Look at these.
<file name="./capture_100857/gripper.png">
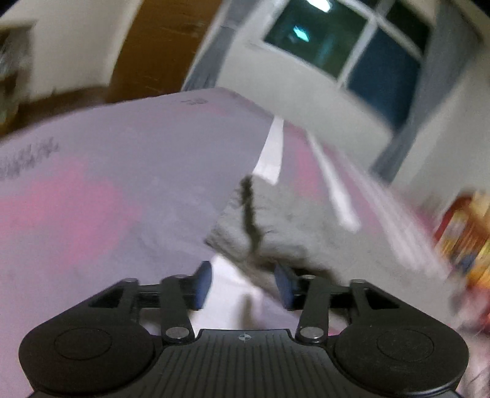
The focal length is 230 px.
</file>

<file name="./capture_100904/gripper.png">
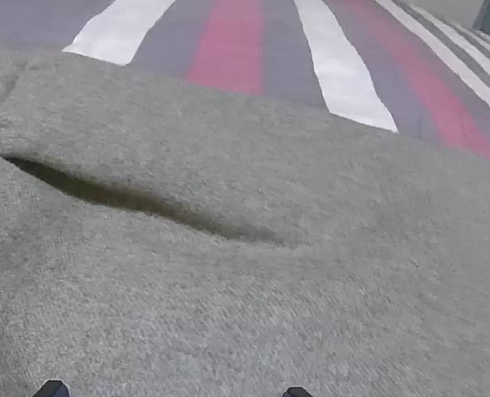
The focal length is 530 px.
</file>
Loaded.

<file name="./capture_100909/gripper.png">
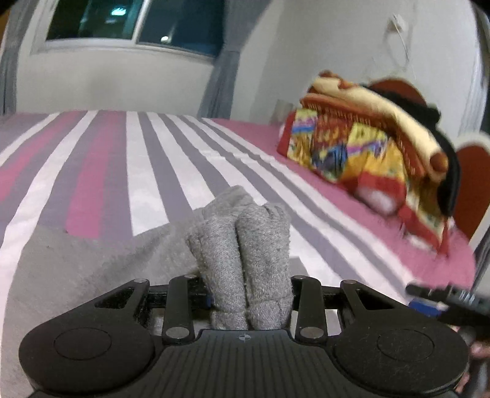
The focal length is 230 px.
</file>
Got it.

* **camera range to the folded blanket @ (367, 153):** 0.6 m
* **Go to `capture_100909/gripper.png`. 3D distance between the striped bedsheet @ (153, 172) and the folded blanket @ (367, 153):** 0.6 m
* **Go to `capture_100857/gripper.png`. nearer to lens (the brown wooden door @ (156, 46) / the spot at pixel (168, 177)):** the spot at pixel (168, 177)
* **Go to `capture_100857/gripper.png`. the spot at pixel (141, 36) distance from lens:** 1.5 m
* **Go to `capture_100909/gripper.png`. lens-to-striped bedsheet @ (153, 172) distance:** 0.4 m
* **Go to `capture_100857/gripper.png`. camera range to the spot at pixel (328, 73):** 1.7 m
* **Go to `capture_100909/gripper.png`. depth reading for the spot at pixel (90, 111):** 0.8 m
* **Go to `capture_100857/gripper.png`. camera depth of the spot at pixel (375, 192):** 0.8 m
